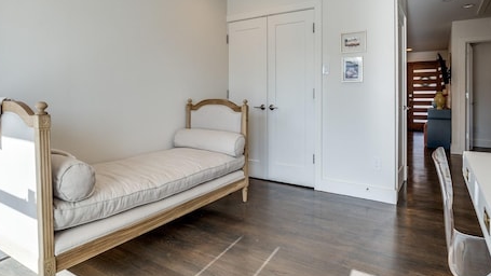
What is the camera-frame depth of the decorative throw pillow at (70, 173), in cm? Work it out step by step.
Opposite edges: (70, 153), (70, 202)
Physical size across the view ≈ 25.4 cm
Size in the image = 202 - 153 = 49 px
Focal length ≈ 290 px
Depth = focal length × physical size / size in the image = 290 × 25.4 / 49 = 150.3 cm
